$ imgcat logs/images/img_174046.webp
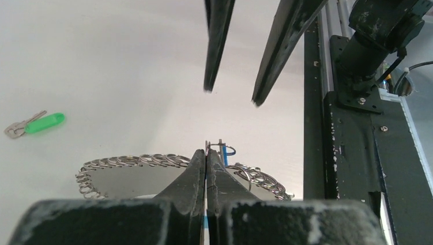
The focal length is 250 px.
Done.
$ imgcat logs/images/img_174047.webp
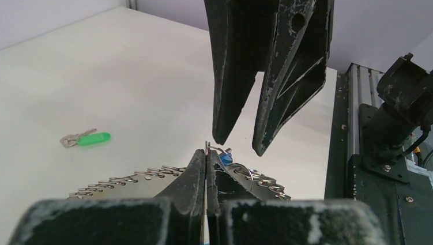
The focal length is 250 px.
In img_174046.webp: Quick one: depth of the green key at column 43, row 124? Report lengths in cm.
31.9 centimetres
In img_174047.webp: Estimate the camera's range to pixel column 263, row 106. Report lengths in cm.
15.2 centimetres
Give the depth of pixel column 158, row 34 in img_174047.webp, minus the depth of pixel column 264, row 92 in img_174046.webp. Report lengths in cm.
56.2 centimetres
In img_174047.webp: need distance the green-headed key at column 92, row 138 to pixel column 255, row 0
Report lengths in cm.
31.6 centimetres
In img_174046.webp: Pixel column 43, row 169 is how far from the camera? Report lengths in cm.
28.7 centimetres
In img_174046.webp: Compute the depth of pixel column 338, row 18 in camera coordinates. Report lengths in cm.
57.6 centimetres
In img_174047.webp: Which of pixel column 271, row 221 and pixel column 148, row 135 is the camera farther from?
Pixel column 148, row 135
